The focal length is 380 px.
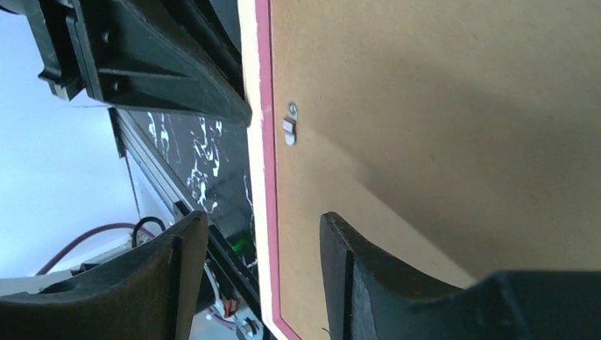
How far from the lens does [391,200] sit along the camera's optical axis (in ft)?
0.53

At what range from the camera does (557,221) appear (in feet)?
0.37

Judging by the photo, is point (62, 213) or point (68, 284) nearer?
point (68, 284)

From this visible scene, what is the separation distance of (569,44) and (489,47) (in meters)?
0.02

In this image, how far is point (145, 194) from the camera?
59.5 centimetres

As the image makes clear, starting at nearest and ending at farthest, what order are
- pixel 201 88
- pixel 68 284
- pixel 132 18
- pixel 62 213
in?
pixel 68 284 < pixel 132 18 < pixel 201 88 < pixel 62 213

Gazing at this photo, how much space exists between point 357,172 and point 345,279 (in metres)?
0.09

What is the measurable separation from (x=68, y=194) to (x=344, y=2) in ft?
2.00

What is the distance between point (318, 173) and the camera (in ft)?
0.64

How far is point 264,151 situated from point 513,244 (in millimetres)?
130

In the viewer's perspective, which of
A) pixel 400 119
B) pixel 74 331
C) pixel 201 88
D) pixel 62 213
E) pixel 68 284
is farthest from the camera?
pixel 62 213

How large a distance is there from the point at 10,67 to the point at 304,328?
0.47 meters

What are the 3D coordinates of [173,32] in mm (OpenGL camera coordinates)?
(-58, 63, -172)

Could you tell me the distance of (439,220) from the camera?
145mm

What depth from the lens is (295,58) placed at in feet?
0.58

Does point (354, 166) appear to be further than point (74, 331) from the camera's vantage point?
Yes

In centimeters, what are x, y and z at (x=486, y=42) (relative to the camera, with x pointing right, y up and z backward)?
(5.4, 3.7, -11.2)

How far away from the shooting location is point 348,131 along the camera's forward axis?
16.8 centimetres

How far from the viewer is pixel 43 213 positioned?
0.58 metres

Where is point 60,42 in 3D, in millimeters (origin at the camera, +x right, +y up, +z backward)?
(-114, 61, -174)

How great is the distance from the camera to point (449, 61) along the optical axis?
0.401 feet

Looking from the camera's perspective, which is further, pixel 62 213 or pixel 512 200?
pixel 62 213

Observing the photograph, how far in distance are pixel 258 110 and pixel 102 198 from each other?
0.56 meters
